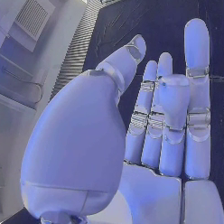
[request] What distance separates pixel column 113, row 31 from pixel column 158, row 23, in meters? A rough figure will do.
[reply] 0.42 meters
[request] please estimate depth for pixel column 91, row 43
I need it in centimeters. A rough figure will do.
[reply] 114 centimeters
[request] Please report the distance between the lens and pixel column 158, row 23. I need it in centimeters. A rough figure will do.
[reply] 80 centimeters
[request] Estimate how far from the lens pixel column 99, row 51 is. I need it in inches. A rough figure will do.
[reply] 41 inches
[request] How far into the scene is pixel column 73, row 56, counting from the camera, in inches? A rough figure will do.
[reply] 49 inches
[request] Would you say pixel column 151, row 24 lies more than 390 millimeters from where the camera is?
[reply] yes
